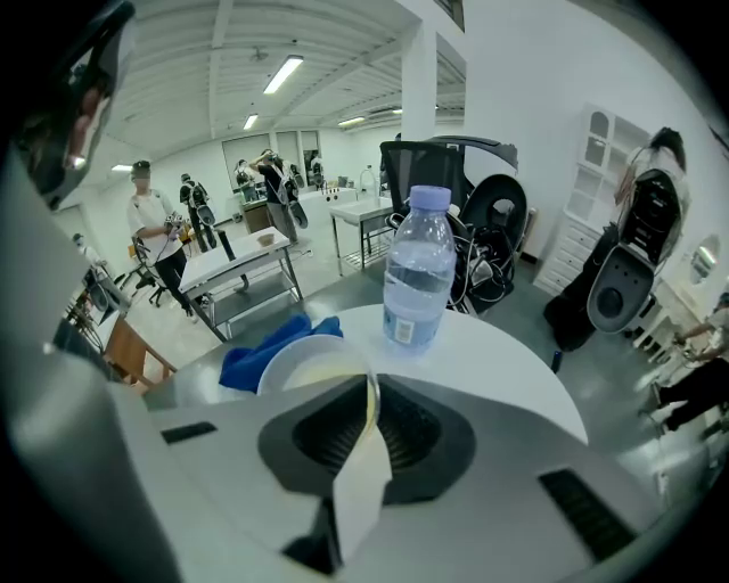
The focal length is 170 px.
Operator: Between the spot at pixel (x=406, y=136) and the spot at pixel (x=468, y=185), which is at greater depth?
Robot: spot at pixel (x=406, y=136)
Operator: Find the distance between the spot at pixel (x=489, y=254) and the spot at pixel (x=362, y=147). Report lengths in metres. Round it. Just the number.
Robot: 5.4
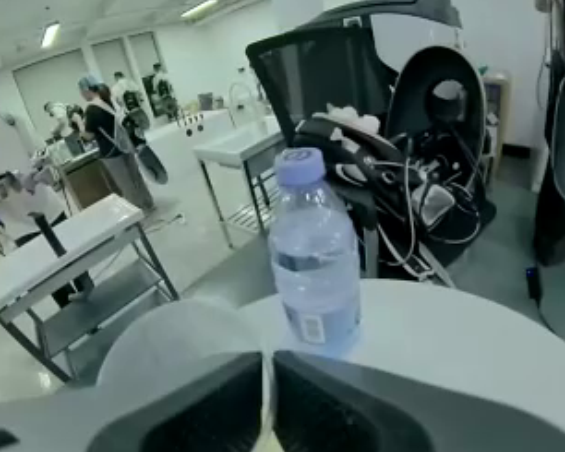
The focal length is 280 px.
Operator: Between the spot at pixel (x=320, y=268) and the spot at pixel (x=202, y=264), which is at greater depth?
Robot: spot at pixel (x=202, y=264)
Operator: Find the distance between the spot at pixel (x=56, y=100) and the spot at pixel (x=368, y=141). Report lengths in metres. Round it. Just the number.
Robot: 6.1
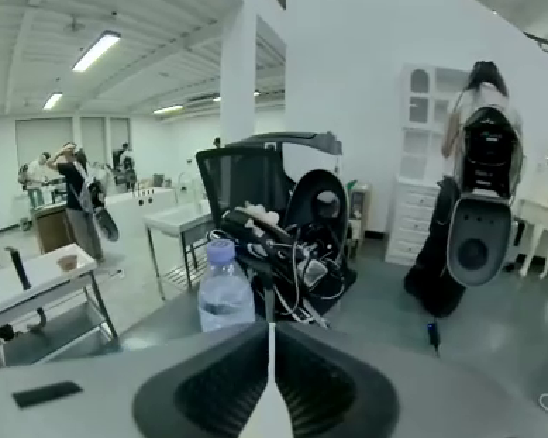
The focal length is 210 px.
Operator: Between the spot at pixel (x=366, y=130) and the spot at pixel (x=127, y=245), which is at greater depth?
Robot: spot at pixel (x=127, y=245)
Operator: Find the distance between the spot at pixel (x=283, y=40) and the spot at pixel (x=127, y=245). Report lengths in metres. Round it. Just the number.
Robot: 3.4
